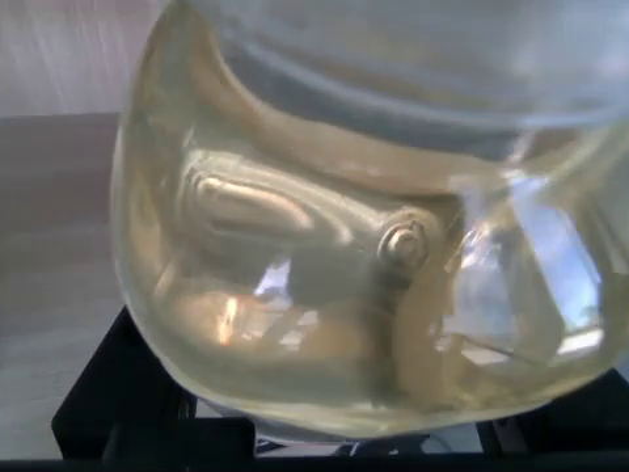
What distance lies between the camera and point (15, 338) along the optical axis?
381 millimetres

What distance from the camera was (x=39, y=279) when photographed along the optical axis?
0.422 m

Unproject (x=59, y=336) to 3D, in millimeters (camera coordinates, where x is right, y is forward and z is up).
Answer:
(-246, 392, -97)

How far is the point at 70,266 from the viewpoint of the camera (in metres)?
0.440

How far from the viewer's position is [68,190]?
50.3 cm

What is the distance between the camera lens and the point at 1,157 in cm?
51.5

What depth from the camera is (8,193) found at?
481 mm

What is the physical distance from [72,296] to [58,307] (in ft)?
0.055

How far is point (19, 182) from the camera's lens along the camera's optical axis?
49.4cm

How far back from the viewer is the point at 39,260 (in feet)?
1.430

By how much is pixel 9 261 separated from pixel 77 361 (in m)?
0.143

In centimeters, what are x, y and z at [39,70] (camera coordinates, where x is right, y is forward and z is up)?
(-32.7, 48.2, 19.8)

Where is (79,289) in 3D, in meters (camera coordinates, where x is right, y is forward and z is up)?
(-0.245, 0.427, -0.055)

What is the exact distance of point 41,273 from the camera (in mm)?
428
